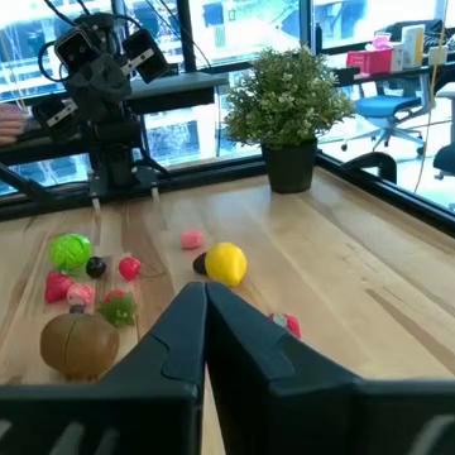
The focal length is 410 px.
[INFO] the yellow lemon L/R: right
